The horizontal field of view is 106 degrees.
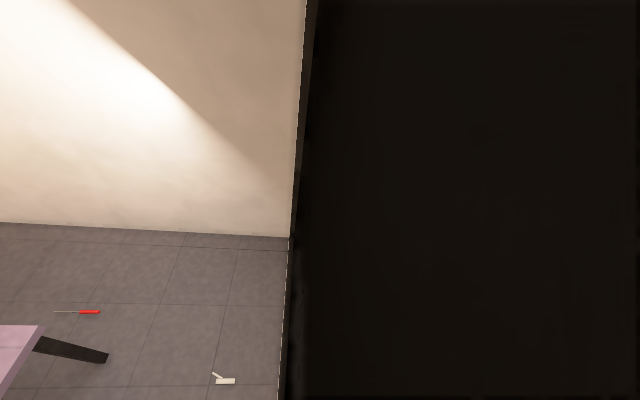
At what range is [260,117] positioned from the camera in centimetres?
136.0

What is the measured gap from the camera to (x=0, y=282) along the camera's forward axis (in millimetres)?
1804

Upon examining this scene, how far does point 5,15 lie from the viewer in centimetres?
98.3

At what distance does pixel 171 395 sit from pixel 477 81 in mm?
2190

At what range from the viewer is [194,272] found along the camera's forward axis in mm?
2042

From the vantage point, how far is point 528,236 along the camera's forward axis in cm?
5.1

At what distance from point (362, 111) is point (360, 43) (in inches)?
2.83

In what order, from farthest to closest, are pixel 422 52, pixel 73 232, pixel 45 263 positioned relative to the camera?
pixel 73 232, pixel 45 263, pixel 422 52

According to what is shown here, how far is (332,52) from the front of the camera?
40.4 centimetres

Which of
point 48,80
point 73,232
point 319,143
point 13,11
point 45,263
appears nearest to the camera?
point 319,143

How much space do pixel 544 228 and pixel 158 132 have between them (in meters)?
1.75

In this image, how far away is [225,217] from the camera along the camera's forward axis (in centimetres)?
209.9

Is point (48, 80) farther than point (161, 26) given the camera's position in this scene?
Yes

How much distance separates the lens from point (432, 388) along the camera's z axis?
0.08m

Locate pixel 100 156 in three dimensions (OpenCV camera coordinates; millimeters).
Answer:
(-1415, -280, 1554)

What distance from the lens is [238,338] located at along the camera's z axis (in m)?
1.78

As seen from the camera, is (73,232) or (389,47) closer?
(389,47)

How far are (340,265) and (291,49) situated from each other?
1157 millimetres

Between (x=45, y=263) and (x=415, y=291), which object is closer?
(x=415, y=291)

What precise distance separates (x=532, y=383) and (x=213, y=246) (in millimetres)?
2424

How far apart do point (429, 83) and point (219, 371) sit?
2106 mm

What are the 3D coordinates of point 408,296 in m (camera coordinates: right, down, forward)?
(0.036, 0.039, 0.098)

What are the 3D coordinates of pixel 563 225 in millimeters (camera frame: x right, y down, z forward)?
(45, 5, 45)
